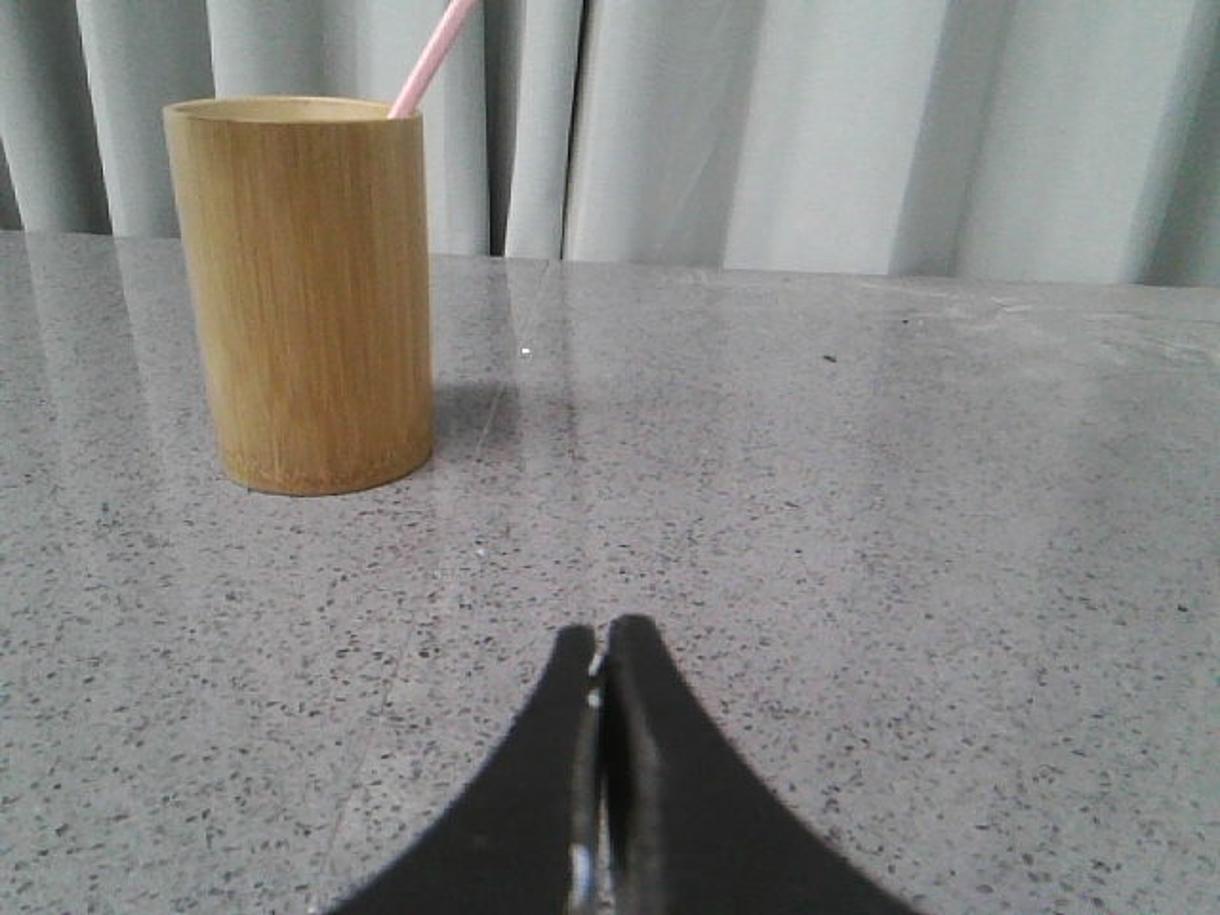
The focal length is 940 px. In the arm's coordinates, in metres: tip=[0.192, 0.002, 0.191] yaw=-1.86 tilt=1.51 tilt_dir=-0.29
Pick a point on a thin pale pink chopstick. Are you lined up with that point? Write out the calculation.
Thin pale pink chopstick: pixel (443, 39)
Going straight down, the gripper lands: below the image
Gap right in the image ≈ -0.056 m
Gap up in the image ≈ 0.249 m
Image right, in the arm's axes = (cos(yaw), sin(yaw)) = (cos(-1.86), sin(-1.86)) = (-0.285, -0.958)
Image up, in the arm's axes = (-sin(yaw), cos(yaw)) = (0.958, -0.285)
Move = gap right * image right + gap up * image up = -0.056 * (-0.285, -0.958) + 0.249 * (0.958, -0.285) = (0.255, -0.017) m
New position = tip + move = (0.192, 0.002) + (0.255, -0.017) = (0.447, -0.015) m
Distance to move = sqrt(0.255^2 + (-0.017)^2) = 0.256 m
Lined up (within 0.02 m)? 0.256 >= 0.02, so no
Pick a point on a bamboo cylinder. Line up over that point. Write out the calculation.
Bamboo cylinder: pixel (298, 191)
Going straight down, the gripper lands: below the image
Gap right in the image ≈ -0.098 m
Gap up in the image ≈ 0.202 m
Image right, in the arm's axes = (cos(yaw), sin(yaw)) = (cos(-1.86), sin(-1.86)) = (-0.285, -0.958)
Image up, in the arm's axes = (-sin(yaw), cos(yaw)) = (0.958, -0.285)
Move = gap right * image right + gap up * image up = -0.098 * (-0.285, -0.958) + 0.202 * (0.958, -0.285) = (0.221, 0.036) m
New position = tip + move = (0.192, 0.002) + (0.221, 0.036) = (0.413, 0.038) m
Distance to move = sqrt(0.221^2 + 0.036^2) = 0.224 m
Lined up before moving (within 0.02 m)? 0.224 >= 0.02, so no
